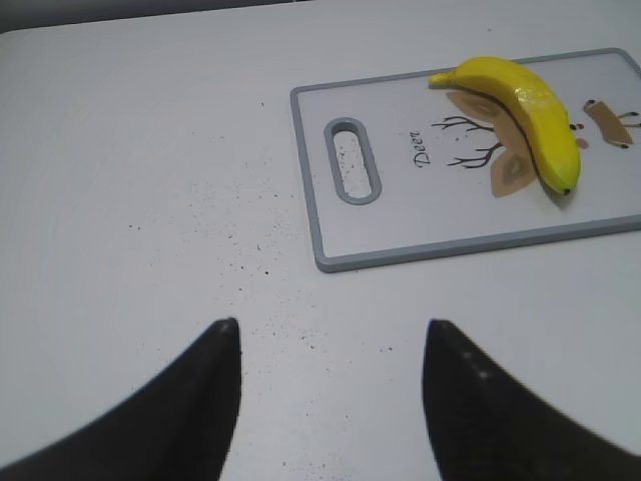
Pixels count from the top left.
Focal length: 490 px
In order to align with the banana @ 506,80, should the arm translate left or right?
right
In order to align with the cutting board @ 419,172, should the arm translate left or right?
right
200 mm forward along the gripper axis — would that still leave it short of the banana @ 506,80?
yes
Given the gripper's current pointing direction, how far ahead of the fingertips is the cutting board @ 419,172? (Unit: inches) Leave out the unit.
13
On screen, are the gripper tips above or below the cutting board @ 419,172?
below
